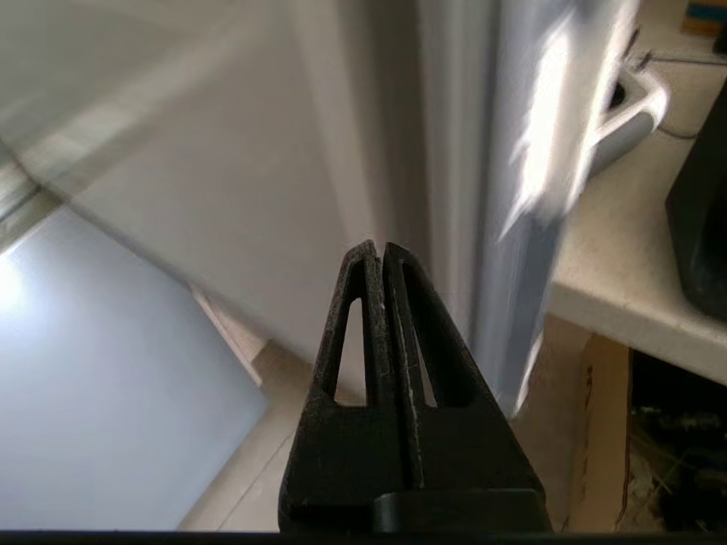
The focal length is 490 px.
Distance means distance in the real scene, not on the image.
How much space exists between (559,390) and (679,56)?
86.0cm

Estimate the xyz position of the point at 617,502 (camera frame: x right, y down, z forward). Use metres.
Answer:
(0.341, 0.312, 0.687)

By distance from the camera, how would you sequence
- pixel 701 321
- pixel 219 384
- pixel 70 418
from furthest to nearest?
pixel 219 384 > pixel 70 418 > pixel 701 321

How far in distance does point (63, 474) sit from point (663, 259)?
0.866m

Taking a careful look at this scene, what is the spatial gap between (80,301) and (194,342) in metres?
0.257

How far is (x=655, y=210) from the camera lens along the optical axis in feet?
1.314

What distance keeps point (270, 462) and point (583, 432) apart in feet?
2.285

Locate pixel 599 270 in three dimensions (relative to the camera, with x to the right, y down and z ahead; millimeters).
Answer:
(172, -2, 374)

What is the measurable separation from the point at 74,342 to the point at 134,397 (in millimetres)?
181

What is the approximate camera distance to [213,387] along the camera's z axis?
39.57 inches

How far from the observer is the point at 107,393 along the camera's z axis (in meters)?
0.774

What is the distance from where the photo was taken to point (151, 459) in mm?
922

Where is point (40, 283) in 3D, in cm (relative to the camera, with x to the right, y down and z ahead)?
(-42.6, 1.4, 61.6)

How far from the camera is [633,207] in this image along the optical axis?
40.6cm

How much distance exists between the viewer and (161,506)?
1.009 metres

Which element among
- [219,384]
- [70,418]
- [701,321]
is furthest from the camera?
[219,384]

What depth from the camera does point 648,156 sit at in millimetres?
436

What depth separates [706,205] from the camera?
0.367m

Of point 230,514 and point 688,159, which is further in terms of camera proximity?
point 230,514

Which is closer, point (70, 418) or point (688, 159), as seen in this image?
point (688, 159)

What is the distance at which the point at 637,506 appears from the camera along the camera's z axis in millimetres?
1041

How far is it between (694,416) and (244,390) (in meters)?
0.935

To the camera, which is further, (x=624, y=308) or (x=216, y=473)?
(x=216, y=473)
